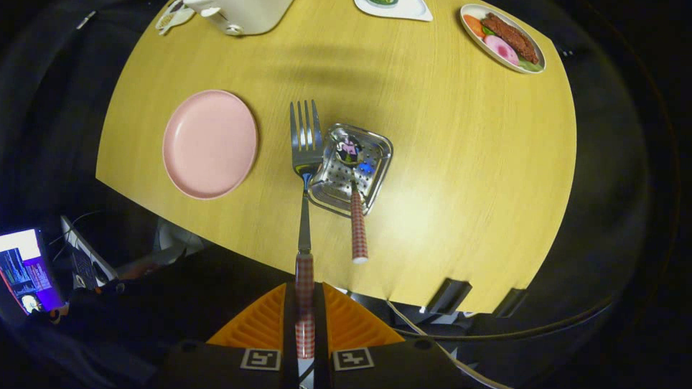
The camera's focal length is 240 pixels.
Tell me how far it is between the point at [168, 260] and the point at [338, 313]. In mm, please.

I'd say 1507 mm.

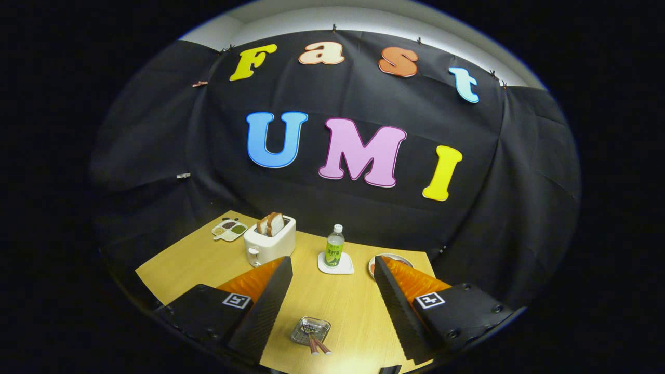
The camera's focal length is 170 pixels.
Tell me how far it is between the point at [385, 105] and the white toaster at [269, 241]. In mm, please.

I'd say 737 mm.

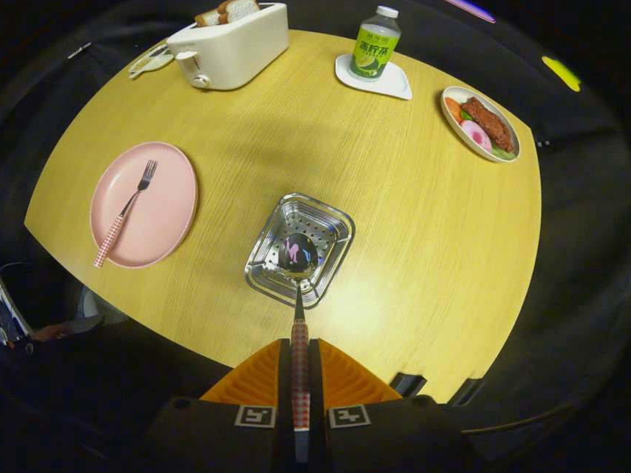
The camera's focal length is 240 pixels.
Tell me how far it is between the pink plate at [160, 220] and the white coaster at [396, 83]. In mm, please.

I'd say 487 mm.

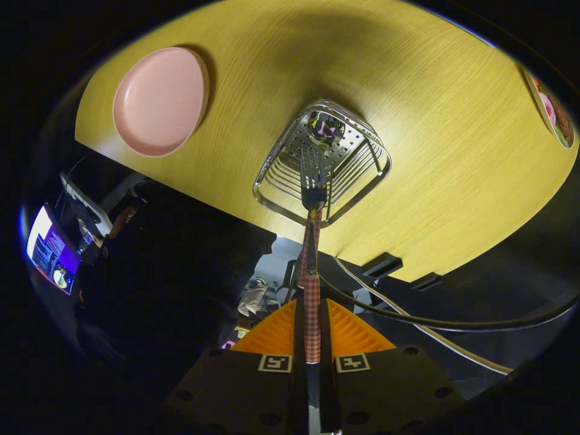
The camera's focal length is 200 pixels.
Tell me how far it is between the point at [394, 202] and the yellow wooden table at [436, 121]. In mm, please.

I'd say 139 mm.

